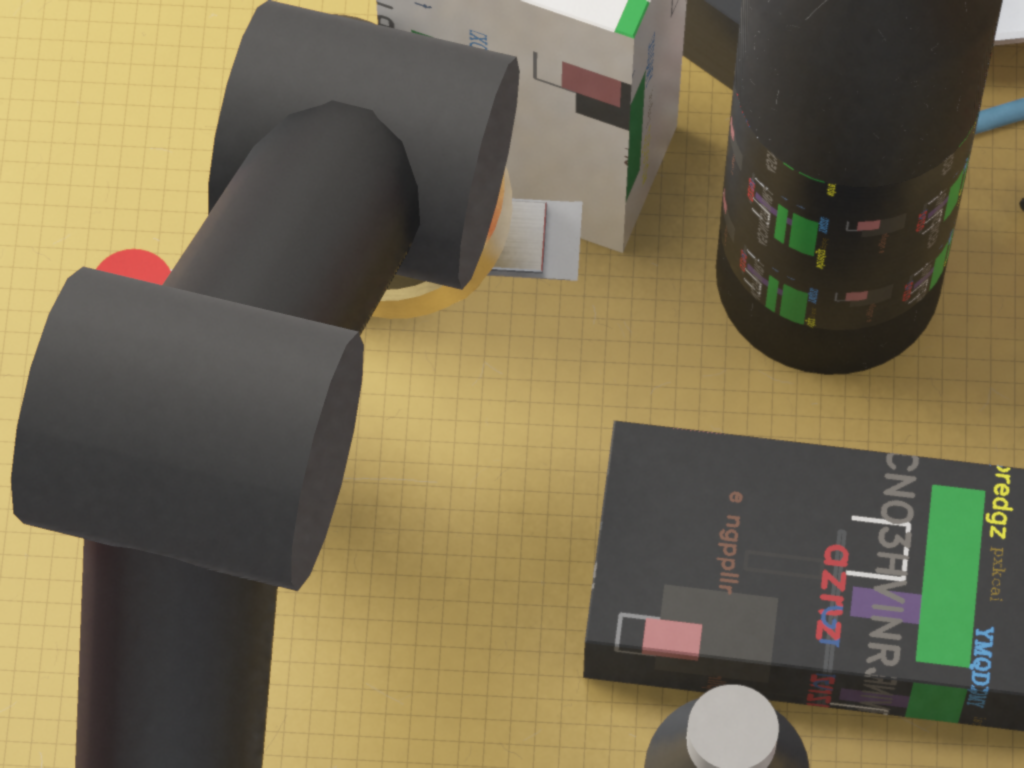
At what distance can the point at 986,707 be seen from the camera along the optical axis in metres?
1.500

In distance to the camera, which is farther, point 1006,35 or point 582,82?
point 1006,35

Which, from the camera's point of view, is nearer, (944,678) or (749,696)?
(749,696)

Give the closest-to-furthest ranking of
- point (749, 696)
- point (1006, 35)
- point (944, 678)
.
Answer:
point (749, 696), point (944, 678), point (1006, 35)

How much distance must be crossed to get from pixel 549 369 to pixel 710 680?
0.146m

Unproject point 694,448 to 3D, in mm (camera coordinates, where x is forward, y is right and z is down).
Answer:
(1525, 68, 24)

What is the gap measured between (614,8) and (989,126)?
227 mm

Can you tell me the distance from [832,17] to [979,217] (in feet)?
0.875

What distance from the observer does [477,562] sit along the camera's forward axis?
1.546 m

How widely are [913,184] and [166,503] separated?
464 mm

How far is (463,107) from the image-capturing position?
3.851 ft

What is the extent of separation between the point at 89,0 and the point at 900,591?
1.358ft

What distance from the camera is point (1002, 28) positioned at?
1627 millimetres

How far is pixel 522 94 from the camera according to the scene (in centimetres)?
151.7

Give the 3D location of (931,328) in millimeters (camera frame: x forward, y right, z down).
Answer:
(1587, 162, -21)

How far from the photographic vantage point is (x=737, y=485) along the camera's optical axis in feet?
4.983

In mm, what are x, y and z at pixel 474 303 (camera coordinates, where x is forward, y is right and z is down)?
(1592, -15, -31)

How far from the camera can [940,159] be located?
4.723 feet

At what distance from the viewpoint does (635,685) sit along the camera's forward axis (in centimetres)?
152.6

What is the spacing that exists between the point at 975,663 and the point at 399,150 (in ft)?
1.355

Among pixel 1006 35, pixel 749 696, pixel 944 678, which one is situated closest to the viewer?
pixel 749 696

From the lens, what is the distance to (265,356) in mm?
1055

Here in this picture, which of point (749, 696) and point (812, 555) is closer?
point (749, 696)
